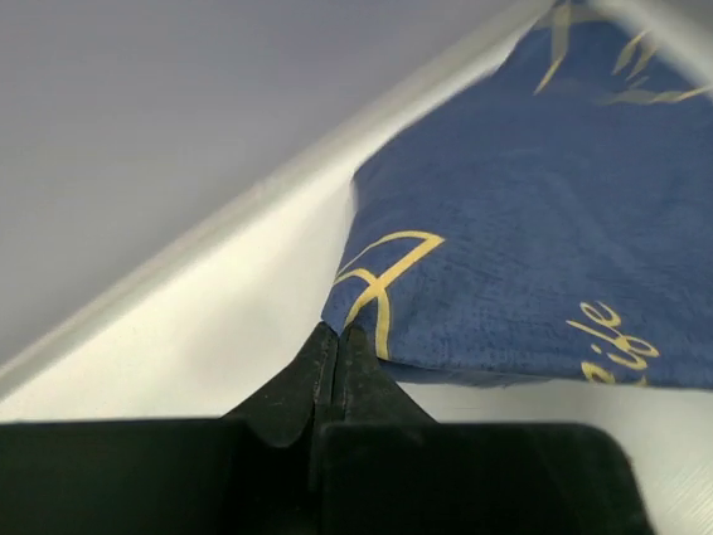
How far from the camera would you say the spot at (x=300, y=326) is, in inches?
About 18.7 inches.
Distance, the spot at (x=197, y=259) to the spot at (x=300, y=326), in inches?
About 5.5 inches.
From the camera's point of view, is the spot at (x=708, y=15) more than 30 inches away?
Nope.
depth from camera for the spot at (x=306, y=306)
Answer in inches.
About 18.9 inches.
